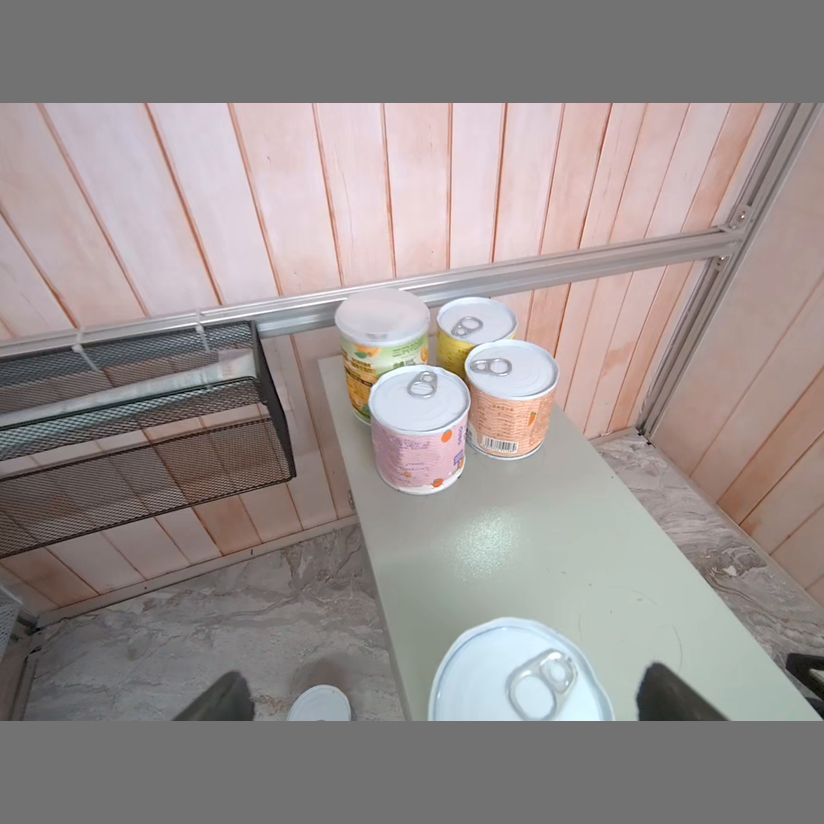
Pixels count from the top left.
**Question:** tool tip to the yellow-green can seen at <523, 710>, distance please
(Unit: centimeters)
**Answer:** 8.9cm

